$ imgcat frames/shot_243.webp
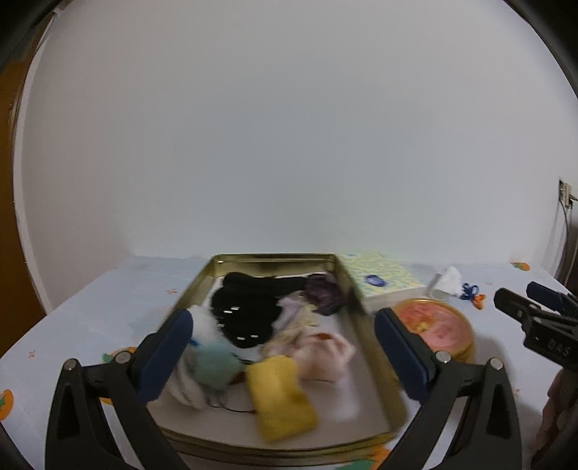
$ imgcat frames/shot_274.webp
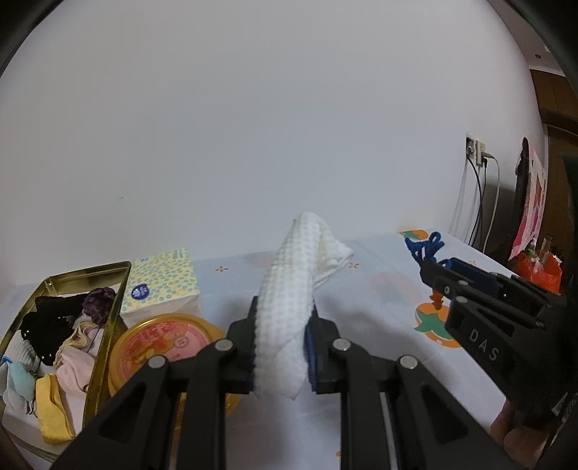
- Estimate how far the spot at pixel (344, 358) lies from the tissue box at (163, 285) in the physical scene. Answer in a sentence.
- The distance from the tissue box at (163, 285) to the spot at pixel (344, 358) is 204 millimetres.
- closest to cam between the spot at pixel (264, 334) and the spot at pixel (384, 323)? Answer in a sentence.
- In the comparison between the spot at pixel (264, 334) and the spot at pixel (384, 323), the closer to the camera is the spot at pixel (264, 334).
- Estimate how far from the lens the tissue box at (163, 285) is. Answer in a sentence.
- The image puts the tissue box at (163, 285) at a depth of 207 millimetres.
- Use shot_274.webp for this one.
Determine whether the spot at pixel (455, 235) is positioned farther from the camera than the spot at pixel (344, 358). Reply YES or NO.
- YES
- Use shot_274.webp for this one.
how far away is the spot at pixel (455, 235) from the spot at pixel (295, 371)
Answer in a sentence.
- The 3D distance between the spot at pixel (295, 371) and the spot at pixel (455, 235) comes to 783 millimetres.
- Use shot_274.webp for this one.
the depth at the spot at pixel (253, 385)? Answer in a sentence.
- The spot at pixel (253, 385) lies at roughly 71 millimetres from the camera.
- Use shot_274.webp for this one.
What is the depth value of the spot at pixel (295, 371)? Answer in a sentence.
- The scene depth at the spot at pixel (295, 371) is 77 millimetres.
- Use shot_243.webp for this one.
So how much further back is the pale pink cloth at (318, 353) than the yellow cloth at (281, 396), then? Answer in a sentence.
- The extra depth of the pale pink cloth at (318, 353) over the yellow cloth at (281, 396) is 31 millimetres.
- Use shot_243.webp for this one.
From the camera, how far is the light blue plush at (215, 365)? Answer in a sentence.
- As far as I can tell, the light blue plush at (215, 365) is 147 millimetres from the camera.
